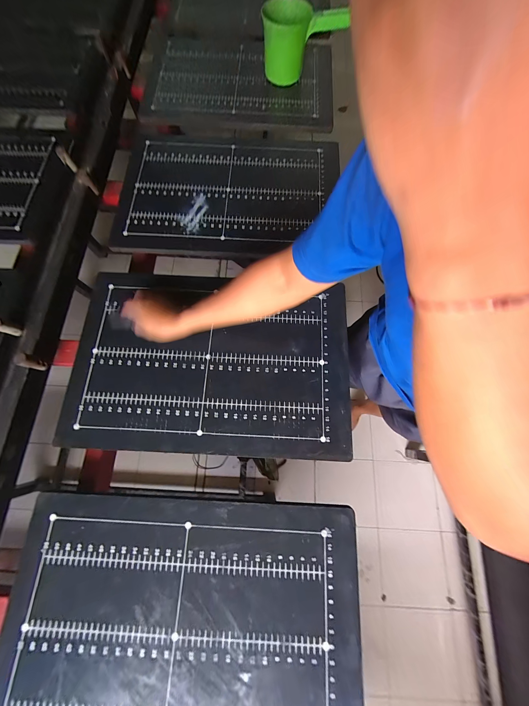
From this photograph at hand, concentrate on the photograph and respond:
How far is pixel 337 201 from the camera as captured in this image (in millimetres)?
254

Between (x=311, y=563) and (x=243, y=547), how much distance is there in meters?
0.125

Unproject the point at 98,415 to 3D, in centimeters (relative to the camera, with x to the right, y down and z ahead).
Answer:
(-34.4, 12.9, 50.1)

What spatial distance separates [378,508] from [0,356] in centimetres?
159.3

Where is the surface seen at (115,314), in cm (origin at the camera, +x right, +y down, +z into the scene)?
(-34.3, -8.8, 55.5)

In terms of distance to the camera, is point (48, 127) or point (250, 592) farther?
point (48, 127)

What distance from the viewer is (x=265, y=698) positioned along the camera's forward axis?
0.382m

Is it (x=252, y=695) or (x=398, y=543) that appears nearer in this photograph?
(x=252, y=695)

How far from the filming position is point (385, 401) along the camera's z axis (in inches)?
22.65

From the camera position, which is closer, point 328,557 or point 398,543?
point 328,557

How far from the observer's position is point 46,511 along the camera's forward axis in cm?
44.9

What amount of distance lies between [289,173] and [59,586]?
104.3 centimetres

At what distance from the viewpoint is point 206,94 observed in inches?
31.67

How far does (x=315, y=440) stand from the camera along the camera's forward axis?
48.8 cm

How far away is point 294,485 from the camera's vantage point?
1.272m

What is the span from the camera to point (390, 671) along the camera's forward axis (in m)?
1.141

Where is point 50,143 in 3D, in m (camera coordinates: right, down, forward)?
(-0.637, -0.624, 0.718)

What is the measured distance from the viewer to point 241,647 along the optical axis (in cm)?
39.7

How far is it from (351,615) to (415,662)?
1.426m

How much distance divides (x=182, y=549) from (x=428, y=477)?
1373 millimetres

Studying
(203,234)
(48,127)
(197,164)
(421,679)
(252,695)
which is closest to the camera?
(252,695)

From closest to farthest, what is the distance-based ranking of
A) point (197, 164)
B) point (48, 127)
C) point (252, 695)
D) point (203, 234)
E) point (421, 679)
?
1. point (252, 695)
2. point (203, 234)
3. point (197, 164)
4. point (48, 127)
5. point (421, 679)

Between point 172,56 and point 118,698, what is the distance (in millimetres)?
1608
